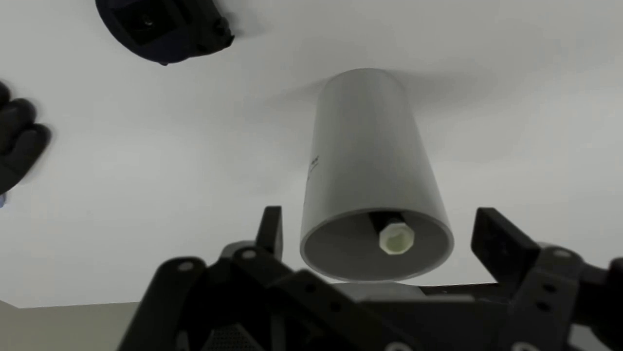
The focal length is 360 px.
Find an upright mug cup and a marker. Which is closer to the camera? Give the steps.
Upright mug cup: pixel (365, 156), depth ≈ 19.7 cm
Marker: pixel (396, 238), depth ≈ 16.6 cm
Depths: 16.6 < 19.7
Closer to the camera: marker
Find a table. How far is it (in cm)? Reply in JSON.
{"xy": [194, 234], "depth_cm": 44.4}
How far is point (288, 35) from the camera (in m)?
0.240
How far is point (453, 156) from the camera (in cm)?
32.8
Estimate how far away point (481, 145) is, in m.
0.315
